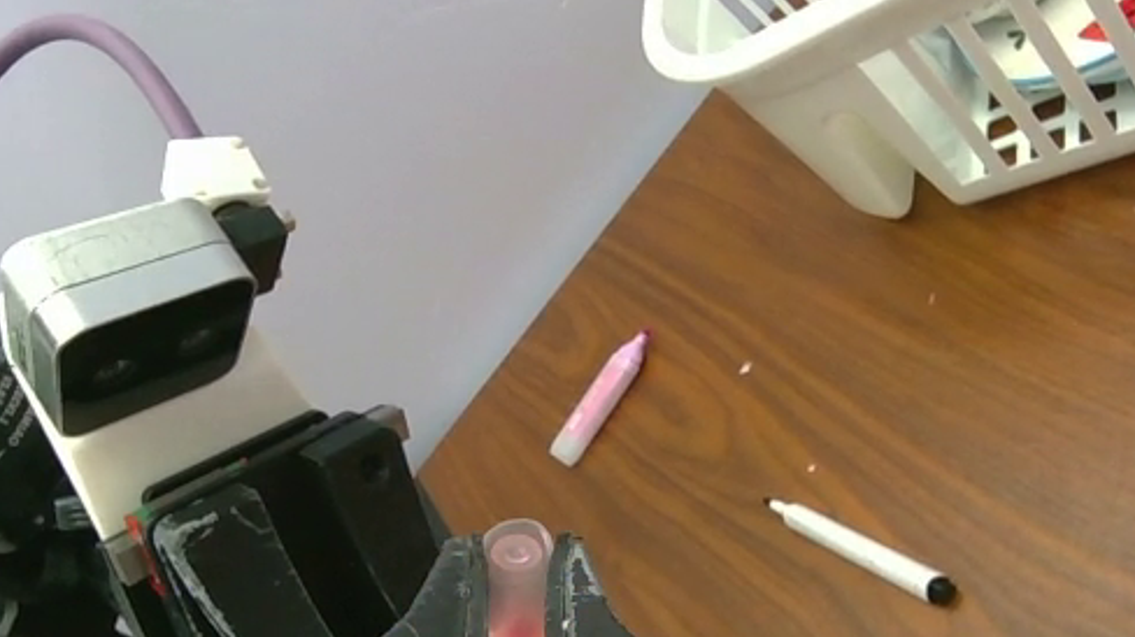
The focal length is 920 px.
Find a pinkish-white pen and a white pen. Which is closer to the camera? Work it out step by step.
Pinkish-white pen: at (615, 377), depth ≈ 59.1 cm
White pen: at (877, 559), depth ≈ 40.6 cm
Comparison: 40.6 < 59.1
Closer to the camera: white pen
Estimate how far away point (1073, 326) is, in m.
0.40
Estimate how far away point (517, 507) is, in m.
0.63
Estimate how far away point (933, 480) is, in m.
0.41
